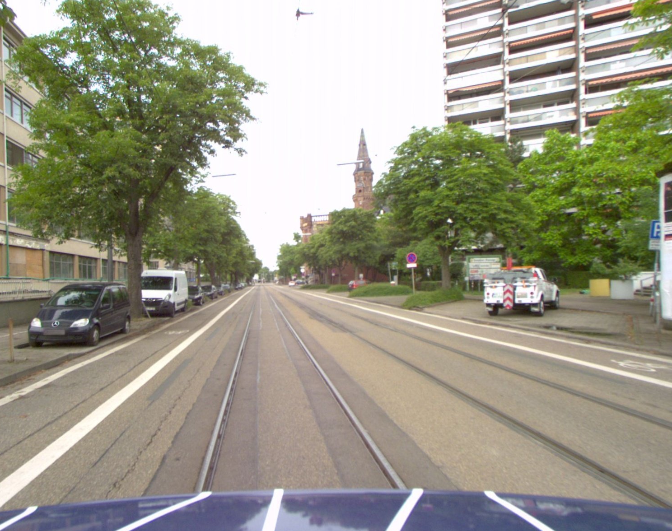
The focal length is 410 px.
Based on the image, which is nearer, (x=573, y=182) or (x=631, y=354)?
(x=631, y=354)

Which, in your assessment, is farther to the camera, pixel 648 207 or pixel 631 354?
pixel 648 207

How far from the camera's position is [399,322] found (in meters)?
16.5

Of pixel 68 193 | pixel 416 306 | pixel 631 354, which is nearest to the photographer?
pixel 631 354

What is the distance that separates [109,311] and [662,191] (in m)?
15.0

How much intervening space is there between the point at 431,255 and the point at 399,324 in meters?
29.8

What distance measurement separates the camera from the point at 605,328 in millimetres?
14014

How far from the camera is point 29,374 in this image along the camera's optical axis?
7143mm

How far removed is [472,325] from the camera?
51.0 ft

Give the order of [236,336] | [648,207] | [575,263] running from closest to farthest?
[236,336]
[648,207]
[575,263]

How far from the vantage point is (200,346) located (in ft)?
34.2

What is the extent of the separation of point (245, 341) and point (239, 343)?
0.94 feet

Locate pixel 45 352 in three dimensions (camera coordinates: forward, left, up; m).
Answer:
(10.04, 7.89, -2.35)

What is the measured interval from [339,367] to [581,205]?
32.1 meters

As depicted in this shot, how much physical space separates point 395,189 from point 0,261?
2761 cm

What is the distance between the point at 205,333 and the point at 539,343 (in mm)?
9763

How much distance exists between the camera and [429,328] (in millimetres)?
14294

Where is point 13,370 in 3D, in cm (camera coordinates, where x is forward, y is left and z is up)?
(744, 656, -213)

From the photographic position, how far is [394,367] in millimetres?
7958

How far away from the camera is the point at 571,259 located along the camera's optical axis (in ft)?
106

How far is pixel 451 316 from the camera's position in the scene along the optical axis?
60.3ft

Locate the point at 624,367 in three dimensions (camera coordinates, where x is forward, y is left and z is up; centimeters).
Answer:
(841, -526, -193)
